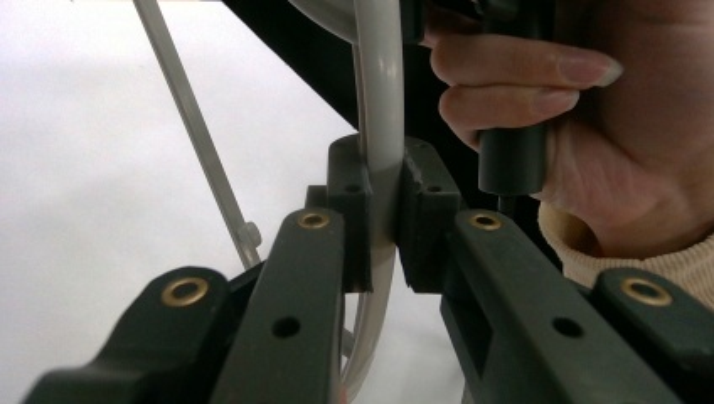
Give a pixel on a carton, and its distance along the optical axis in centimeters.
carton not visible
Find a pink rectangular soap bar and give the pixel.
not in frame
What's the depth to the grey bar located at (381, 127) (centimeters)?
9.4 cm
